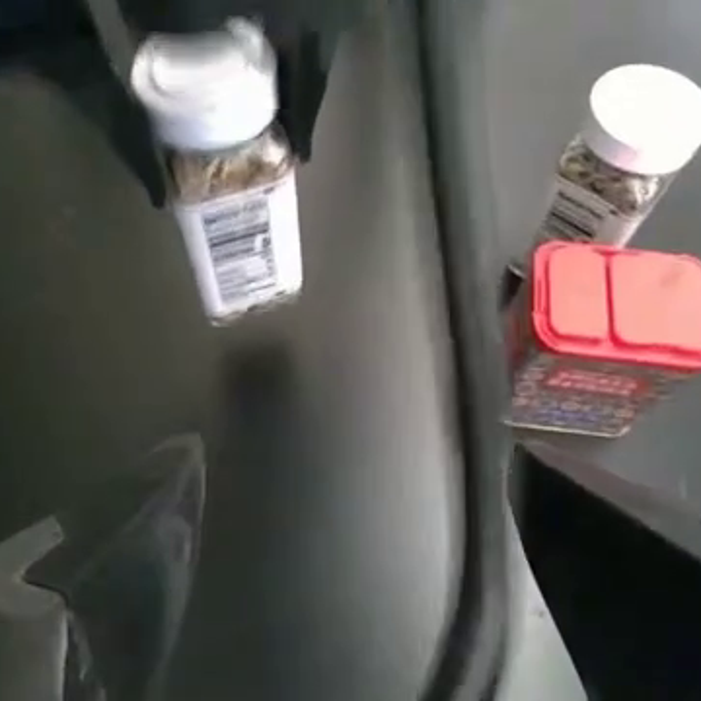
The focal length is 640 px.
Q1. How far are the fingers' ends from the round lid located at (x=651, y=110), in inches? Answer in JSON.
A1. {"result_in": 8.6}

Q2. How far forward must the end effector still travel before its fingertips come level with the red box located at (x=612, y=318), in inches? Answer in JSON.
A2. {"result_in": 5.1}

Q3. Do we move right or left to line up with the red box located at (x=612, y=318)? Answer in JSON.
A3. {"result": "right"}

